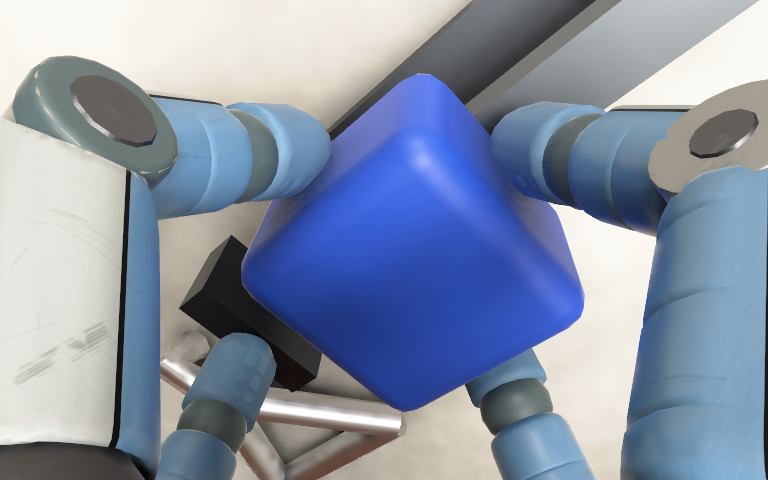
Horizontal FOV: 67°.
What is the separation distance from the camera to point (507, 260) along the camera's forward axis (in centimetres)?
11.9

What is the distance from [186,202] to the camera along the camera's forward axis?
9.6 centimetres

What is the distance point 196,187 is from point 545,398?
0.103 m

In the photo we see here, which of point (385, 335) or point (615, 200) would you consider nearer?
point (615, 200)

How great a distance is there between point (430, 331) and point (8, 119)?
0.292ft

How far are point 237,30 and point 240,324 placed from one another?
0.100 meters

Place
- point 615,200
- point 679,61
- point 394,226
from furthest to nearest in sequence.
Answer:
point 679,61 > point 394,226 > point 615,200

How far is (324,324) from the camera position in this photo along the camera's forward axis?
132 millimetres

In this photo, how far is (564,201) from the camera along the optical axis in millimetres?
115

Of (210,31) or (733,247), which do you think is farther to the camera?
(210,31)

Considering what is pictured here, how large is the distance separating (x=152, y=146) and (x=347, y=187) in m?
0.042

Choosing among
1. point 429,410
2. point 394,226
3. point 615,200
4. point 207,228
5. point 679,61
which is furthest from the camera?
point 429,410

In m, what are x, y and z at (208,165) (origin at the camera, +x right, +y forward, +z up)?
(-0.029, 0.097, 0.012)

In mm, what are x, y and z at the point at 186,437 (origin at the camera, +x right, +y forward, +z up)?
(-51, 150, -51)

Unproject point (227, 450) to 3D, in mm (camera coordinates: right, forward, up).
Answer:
(-41, 153, -55)

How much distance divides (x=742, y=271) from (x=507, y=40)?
0.142 meters

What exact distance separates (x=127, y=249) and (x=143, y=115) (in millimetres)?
26

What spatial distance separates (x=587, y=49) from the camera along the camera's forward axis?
13.9cm

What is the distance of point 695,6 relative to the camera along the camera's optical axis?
5.18 inches

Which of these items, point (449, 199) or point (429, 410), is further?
point (429, 410)

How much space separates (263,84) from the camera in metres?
0.208

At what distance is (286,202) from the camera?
138mm

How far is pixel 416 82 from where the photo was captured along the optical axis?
5.22 inches
